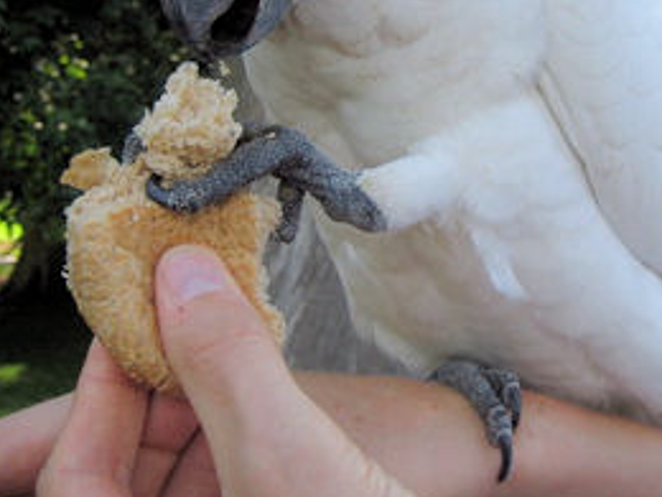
From this vantage point, how far off is the piece of bread? -> About 53.6 cm.
What is the depth value of pixel x=421, y=118? -> About 59.6 cm.
how far away is pixel x=398, y=279 from the piece of bread seen at x=151, y=228 -> About 12.7 cm.
What distance separates pixel x=655, y=465 from the camera? -> About 64.1 cm.
